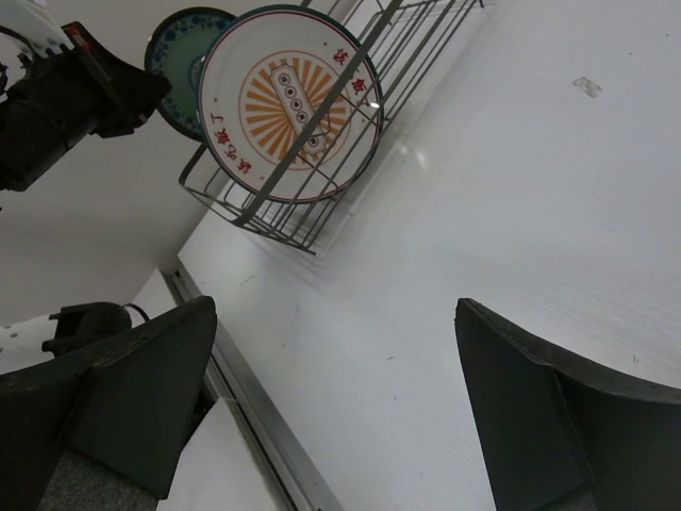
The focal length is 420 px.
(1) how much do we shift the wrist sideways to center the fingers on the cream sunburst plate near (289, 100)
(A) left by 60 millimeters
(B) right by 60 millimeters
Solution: A
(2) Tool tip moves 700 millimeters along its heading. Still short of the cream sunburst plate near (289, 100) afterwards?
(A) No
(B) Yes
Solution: A
